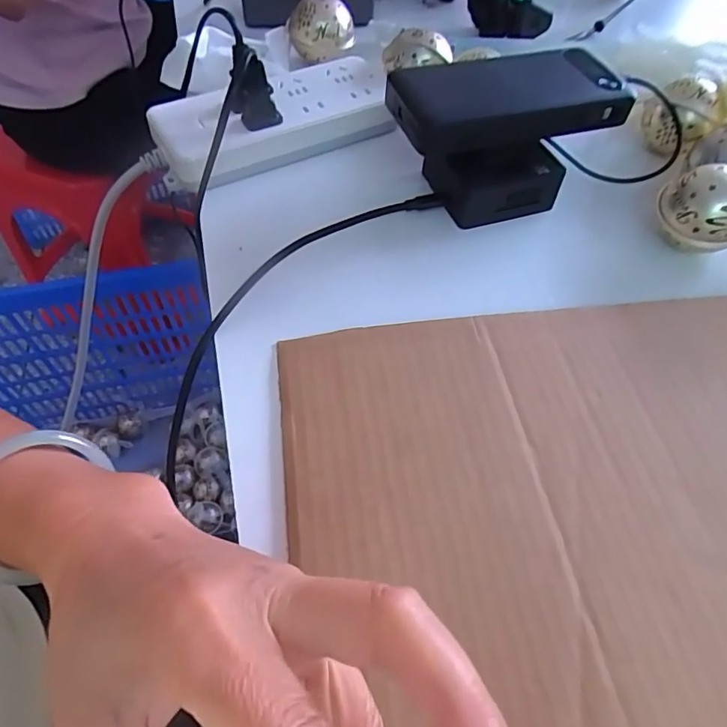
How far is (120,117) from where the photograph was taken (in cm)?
84.6

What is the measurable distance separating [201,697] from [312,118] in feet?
1.229

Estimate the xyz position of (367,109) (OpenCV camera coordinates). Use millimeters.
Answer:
(3, -192, 393)

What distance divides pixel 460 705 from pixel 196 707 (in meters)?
0.061

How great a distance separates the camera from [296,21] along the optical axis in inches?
17.39

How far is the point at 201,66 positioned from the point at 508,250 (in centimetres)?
29.9

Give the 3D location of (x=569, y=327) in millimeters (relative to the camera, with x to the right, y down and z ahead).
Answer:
(120, -21, 301)

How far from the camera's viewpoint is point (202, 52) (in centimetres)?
42.0

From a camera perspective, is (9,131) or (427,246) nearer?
(427,246)

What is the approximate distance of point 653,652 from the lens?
0.668 feet

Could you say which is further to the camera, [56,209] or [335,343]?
[56,209]

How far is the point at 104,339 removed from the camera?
92.2 centimetres

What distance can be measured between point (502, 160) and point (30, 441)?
327 millimetres

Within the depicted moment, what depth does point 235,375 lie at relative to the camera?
1.032 ft

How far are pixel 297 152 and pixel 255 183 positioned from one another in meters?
0.039

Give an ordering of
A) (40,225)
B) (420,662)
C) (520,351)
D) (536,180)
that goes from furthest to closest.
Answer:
(40,225)
(536,180)
(520,351)
(420,662)

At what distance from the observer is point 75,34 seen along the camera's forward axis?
28.27 inches

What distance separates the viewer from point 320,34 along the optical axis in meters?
0.441

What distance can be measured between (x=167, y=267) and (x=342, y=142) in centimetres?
49.9

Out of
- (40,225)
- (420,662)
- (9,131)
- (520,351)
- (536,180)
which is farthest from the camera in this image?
(40,225)

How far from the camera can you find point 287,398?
0.273 meters

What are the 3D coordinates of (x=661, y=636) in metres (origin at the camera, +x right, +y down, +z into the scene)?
(0.119, 0.109, 0.207)

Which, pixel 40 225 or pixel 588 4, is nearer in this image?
pixel 588 4
